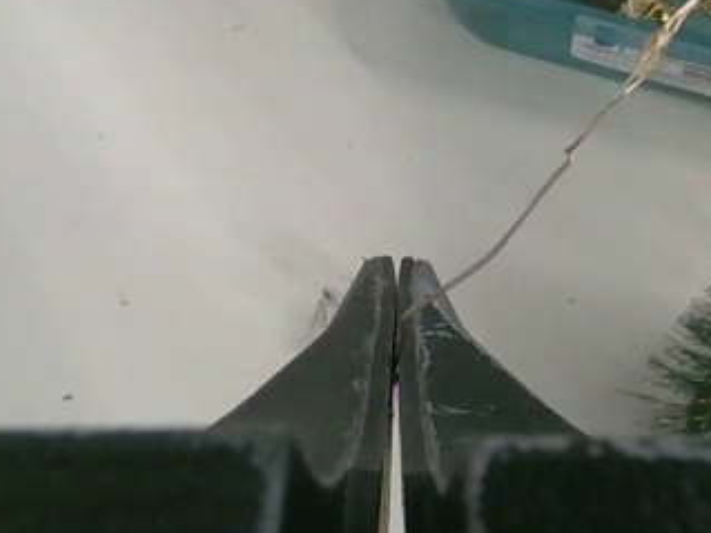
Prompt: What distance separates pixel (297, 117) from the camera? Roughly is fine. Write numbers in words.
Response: fifty-one centimetres

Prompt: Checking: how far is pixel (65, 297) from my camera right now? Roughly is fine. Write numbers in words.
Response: forty-nine centimetres

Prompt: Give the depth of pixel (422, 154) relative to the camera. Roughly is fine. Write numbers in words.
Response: forty-nine centimetres

